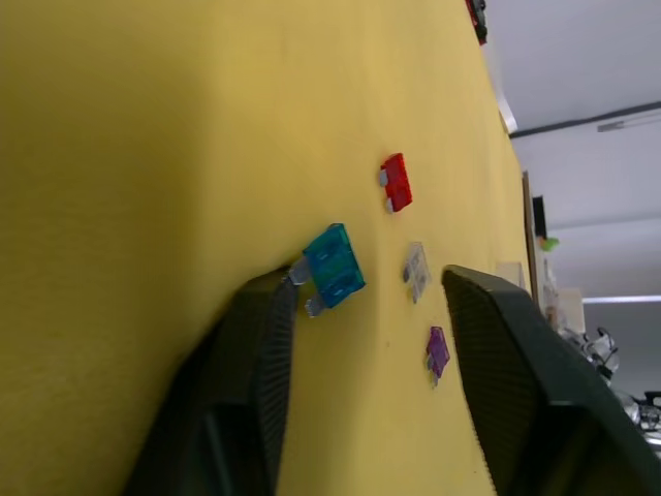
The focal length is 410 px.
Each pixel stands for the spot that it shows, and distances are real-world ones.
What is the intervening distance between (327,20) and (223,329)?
0.101m

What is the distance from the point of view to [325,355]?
100 millimetres

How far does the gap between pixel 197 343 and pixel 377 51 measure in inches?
5.26

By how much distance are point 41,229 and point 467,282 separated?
0.234ft

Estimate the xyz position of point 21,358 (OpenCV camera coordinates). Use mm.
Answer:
(-36, 13, 47)

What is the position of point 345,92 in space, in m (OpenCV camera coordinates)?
(0.004, -0.049, 0.127)

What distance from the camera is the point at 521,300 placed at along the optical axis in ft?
0.230

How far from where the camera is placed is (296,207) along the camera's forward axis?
9.9 cm

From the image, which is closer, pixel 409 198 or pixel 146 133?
pixel 146 133

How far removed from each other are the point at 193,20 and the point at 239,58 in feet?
0.039

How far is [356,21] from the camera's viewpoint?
0.141 meters

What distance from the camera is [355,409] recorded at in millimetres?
109

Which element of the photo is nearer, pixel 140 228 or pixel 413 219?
pixel 140 228

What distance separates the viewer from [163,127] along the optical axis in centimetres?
6.8

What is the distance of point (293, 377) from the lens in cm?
8.8

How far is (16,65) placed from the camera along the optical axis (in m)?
0.051

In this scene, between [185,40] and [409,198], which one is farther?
[409,198]
